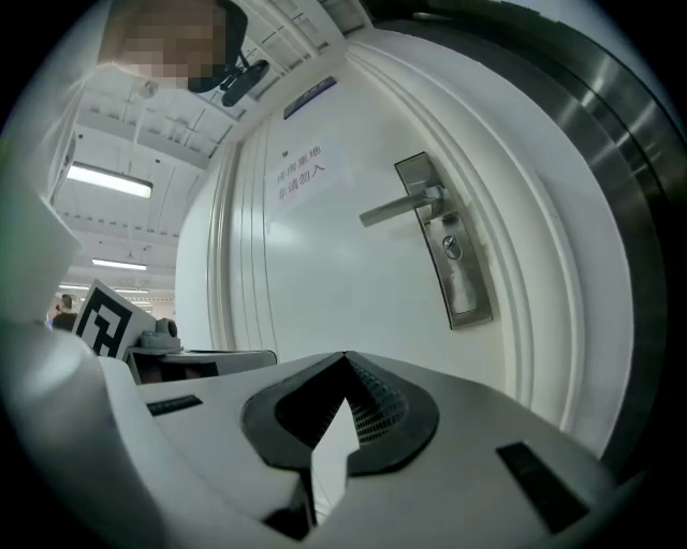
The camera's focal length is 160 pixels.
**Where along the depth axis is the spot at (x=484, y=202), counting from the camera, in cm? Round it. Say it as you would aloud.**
Nineteen centimetres.

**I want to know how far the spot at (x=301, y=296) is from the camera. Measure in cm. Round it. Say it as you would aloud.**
Thirty-eight centimetres.

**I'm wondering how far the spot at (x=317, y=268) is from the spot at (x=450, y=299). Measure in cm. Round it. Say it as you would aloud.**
Twenty-seven centimetres.

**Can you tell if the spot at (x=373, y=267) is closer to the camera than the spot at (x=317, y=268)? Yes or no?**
Yes.

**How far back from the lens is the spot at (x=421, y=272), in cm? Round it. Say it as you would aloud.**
Twenty-six centimetres.

